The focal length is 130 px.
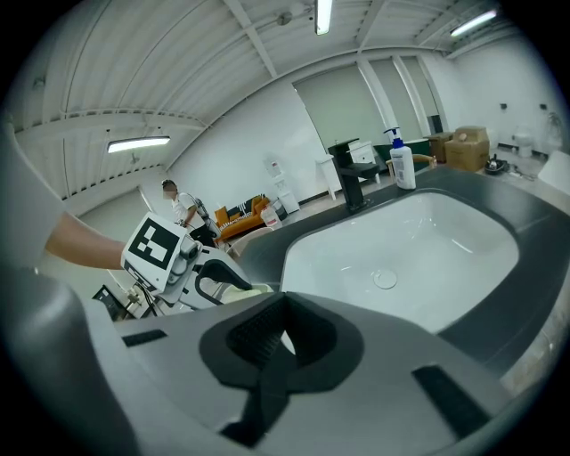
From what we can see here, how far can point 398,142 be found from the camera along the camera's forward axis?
0.250 meters

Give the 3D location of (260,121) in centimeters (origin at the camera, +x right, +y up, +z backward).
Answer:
(-53.2, 212.7, -227.7)

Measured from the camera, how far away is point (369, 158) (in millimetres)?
1974

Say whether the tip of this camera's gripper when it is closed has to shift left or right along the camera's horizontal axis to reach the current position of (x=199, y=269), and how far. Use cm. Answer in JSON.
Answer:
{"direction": "left", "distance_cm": 13.1}

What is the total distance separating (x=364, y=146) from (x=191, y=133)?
3.656 meters

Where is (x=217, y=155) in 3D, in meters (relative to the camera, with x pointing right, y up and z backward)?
(-1.600, 1.651, -2.691)

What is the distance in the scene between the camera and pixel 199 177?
117.66 inches

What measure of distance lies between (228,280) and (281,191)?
2551 mm

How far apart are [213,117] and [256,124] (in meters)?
0.980

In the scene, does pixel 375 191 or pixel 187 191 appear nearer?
pixel 375 191

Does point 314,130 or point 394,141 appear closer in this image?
point 394,141

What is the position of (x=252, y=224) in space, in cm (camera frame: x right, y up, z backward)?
(-70.1, 3.3, -268.4)

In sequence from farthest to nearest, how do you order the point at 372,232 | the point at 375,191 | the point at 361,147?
1. the point at 361,147
2. the point at 375,191
3. the point at 372,232

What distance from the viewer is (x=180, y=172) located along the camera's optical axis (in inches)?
116.84

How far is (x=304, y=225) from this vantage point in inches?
16.14

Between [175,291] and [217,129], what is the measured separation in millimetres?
3493

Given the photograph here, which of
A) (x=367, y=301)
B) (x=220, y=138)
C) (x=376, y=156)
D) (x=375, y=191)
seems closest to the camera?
(x=367, y=301)

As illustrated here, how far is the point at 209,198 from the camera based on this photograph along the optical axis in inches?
127.12

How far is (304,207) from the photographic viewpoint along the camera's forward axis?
2802mm

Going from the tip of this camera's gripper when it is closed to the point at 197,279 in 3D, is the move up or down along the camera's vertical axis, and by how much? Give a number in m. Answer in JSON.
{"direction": "down", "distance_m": 0.024}

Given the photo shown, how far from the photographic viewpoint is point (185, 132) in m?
2.221

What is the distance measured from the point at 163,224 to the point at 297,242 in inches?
11.55

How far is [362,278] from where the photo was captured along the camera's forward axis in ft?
1.017

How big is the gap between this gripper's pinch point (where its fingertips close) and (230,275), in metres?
0.146

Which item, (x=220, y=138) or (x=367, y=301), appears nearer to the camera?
(x=367, y=301)

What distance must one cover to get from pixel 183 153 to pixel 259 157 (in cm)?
217.8

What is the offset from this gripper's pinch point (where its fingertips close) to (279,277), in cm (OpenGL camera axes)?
(-0.8, -5.0, -15.3)
